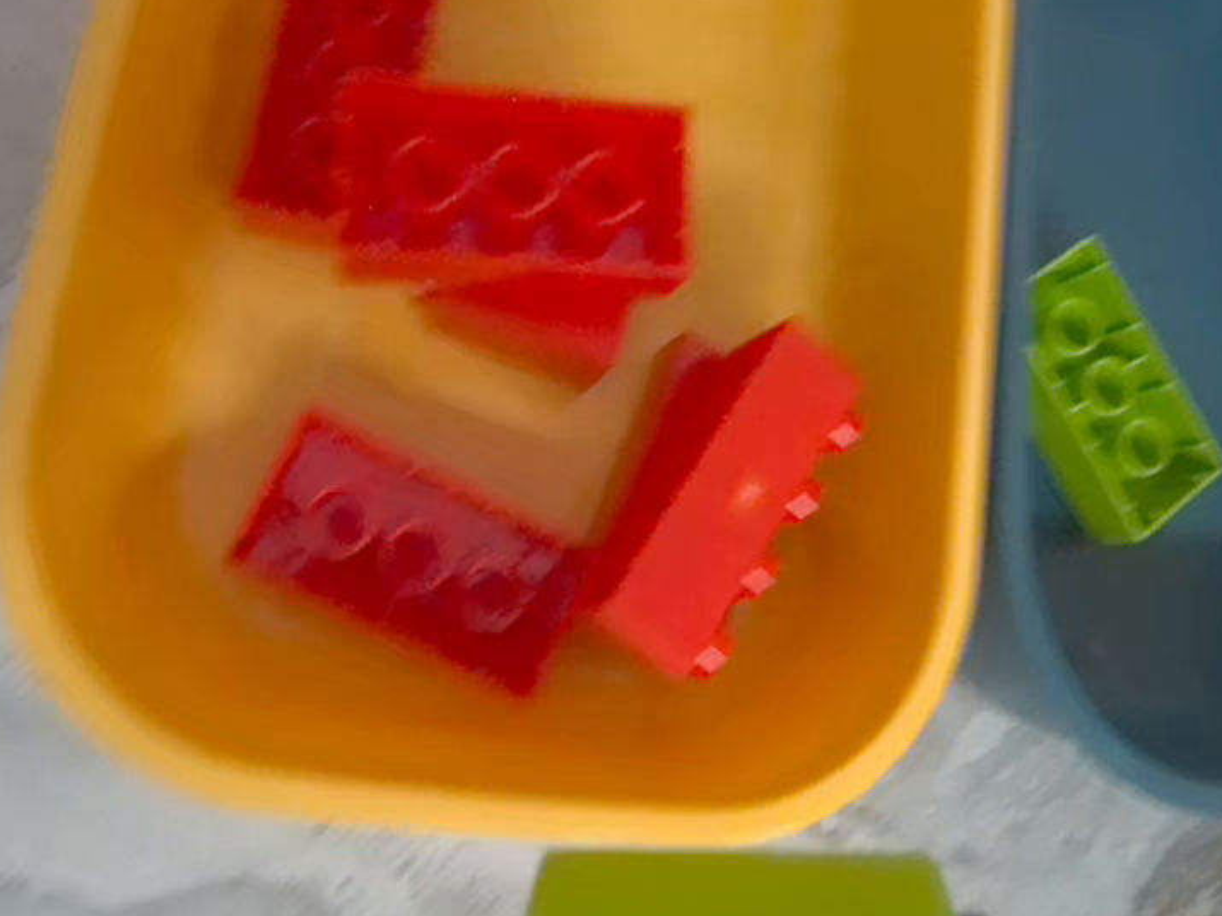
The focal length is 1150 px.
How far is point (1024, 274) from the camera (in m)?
0.23
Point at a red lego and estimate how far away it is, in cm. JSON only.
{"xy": [373, 535], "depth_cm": 21.9}
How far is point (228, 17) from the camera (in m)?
0.23
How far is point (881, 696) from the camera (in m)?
0.21
